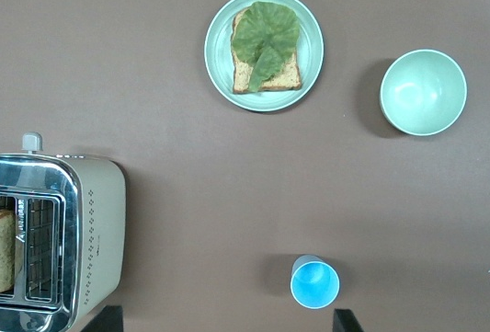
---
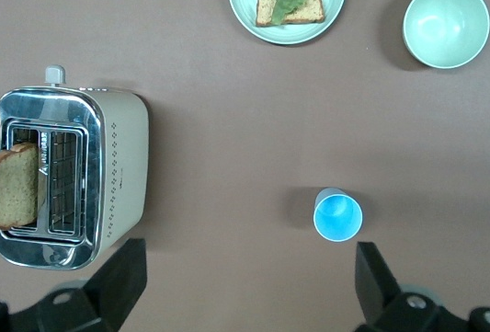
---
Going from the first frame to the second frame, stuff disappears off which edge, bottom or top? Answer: Top.
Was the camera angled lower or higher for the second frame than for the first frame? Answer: Lower.
